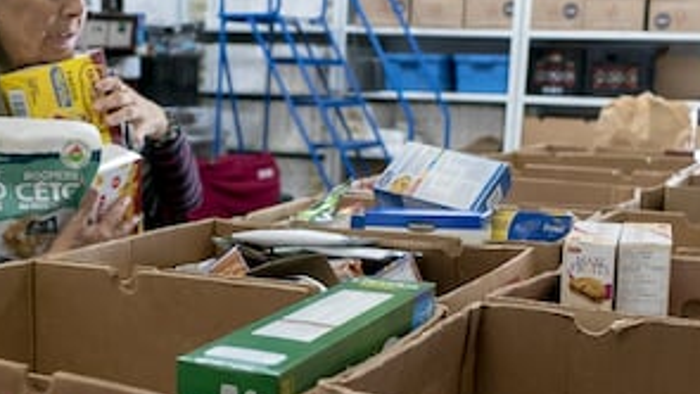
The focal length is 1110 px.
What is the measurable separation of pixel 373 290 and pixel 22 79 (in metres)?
0.69

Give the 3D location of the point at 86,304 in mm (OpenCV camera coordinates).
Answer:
(-352, 144, 1458)

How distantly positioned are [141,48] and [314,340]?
5183mm

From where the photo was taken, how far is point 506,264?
1.55 metres

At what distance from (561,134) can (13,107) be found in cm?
488

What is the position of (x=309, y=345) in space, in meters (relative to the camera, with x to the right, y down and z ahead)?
(-0.04, 0.14, 1.04)

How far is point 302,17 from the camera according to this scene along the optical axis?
6.74m

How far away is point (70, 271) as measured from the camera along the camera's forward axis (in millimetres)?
1462

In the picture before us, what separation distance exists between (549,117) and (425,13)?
94cm

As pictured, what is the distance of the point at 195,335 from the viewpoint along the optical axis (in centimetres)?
139

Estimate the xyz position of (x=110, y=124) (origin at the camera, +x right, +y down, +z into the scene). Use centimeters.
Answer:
(-39, -12, 178)

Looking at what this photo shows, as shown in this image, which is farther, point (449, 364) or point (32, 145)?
point (32, 145)

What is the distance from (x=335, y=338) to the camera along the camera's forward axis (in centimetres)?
107

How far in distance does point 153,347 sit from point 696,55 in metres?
5.56

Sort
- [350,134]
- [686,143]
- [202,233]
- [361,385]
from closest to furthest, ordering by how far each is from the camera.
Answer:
[361,385]
[202,233]
[686,143]
[350,134]

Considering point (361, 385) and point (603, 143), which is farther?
point (603, 143)

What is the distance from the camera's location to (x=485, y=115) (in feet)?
22.4

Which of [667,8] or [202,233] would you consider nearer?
[202,233]

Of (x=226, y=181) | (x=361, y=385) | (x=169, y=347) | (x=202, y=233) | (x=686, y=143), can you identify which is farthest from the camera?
(x=226, y=181)

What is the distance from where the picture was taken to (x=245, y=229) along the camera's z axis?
6.05ft

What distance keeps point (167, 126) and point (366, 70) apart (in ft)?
17.2

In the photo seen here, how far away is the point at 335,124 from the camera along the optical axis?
688 cm

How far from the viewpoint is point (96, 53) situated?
5.94 feet
